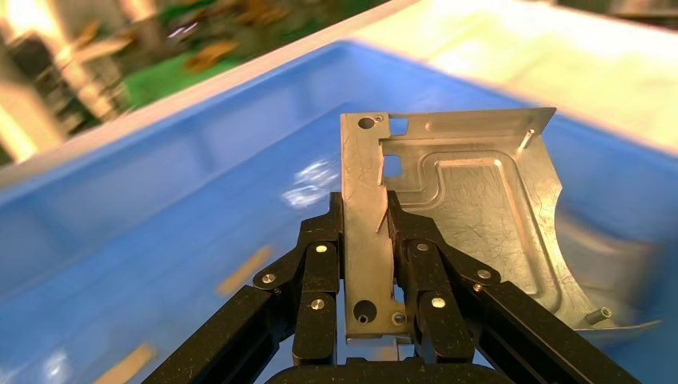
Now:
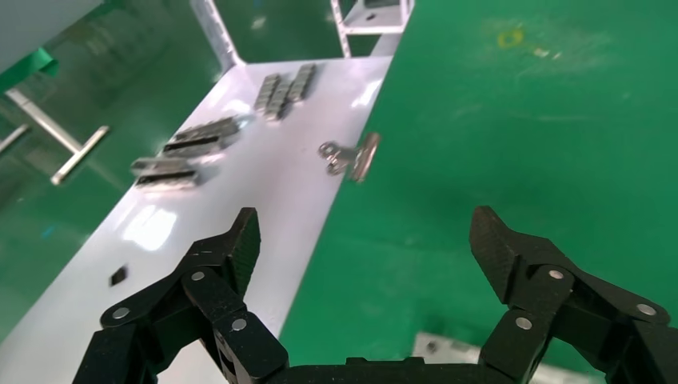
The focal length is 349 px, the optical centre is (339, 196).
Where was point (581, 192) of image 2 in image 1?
out of view
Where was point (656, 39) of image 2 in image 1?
out of view
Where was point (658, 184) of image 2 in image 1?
out of view
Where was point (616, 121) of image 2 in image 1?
out of view
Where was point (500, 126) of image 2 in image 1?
out of view
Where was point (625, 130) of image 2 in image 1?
out of view
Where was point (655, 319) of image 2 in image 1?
on the gripper
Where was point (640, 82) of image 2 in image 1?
out of view
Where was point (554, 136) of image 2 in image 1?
out of view
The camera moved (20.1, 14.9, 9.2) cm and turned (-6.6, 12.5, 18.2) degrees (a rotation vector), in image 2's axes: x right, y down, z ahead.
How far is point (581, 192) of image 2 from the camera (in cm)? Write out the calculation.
In image 1: out of view, so can't triangulate
Depth by eye: about 29.4 cm
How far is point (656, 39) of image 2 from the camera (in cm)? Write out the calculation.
In image 1: out of view, so can't triangulate
Depth by eye: about 38.9 cm
